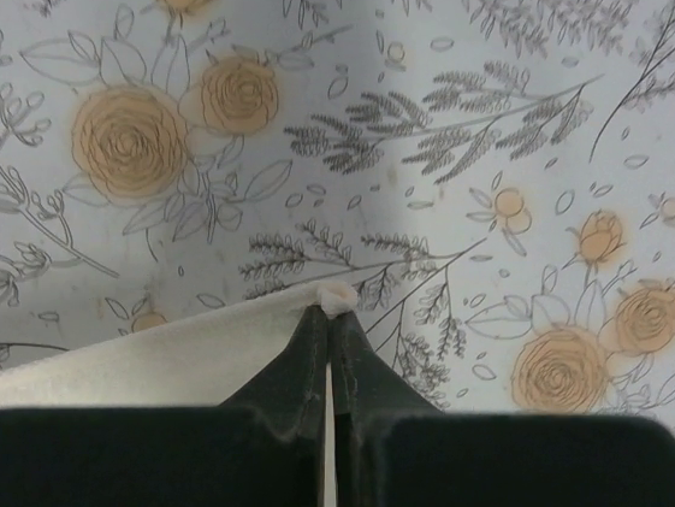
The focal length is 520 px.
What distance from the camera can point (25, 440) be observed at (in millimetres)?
33

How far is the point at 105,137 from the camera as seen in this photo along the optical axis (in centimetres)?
17.8

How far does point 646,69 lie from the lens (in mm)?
190

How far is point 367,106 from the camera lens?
0.603ft

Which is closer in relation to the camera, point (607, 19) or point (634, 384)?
point (607, 19)

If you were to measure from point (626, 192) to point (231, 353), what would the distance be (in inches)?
6.33

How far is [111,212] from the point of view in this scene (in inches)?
7.15

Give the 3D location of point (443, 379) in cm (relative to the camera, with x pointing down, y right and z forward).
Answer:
(4.9, 4.1, 20.0)

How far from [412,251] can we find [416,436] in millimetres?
162

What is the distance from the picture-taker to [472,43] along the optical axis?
184 millimetres

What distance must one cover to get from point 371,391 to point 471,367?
0.125 m

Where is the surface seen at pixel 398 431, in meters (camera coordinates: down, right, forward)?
(0.011, 0.004, 0.033)

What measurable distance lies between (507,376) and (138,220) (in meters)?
0.149

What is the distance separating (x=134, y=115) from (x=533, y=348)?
0.556 ft

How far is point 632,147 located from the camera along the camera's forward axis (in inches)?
7.62

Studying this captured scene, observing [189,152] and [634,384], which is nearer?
[189,152]

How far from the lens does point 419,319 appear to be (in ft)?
0.643

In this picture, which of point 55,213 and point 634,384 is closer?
point 55,213

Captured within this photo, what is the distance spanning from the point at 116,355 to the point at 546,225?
0.170 m

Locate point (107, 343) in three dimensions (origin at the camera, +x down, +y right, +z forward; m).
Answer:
(0.034, -0.087, 0.195)

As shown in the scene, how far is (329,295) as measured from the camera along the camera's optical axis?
19.0 cm
